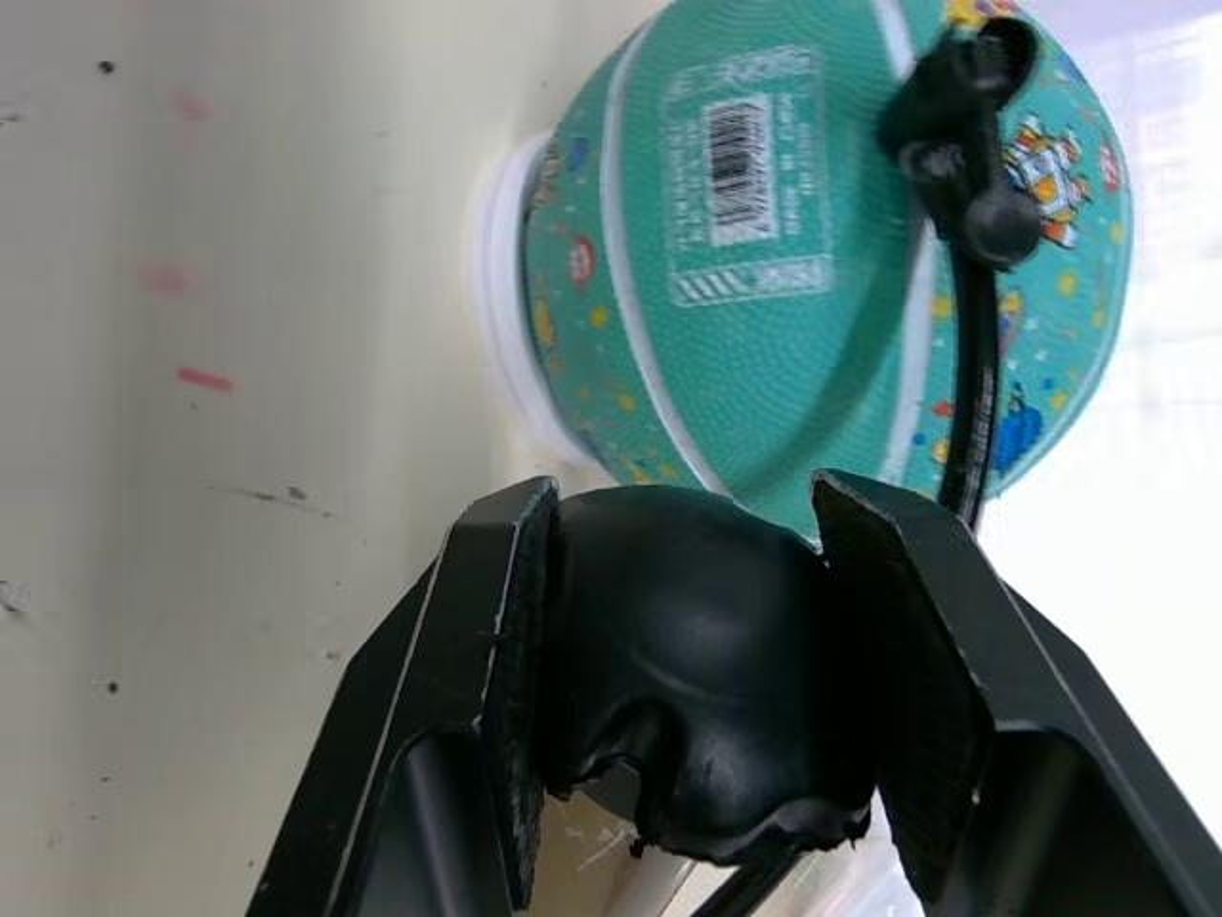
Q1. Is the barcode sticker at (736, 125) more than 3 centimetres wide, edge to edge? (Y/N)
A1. N

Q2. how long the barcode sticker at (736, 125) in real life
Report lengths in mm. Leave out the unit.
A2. 30

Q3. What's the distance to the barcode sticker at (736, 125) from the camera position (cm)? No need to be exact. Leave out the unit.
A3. 16

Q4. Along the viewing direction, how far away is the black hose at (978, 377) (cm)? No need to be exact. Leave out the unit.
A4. 14

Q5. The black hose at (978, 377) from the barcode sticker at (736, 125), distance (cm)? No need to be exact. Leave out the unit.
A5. 7

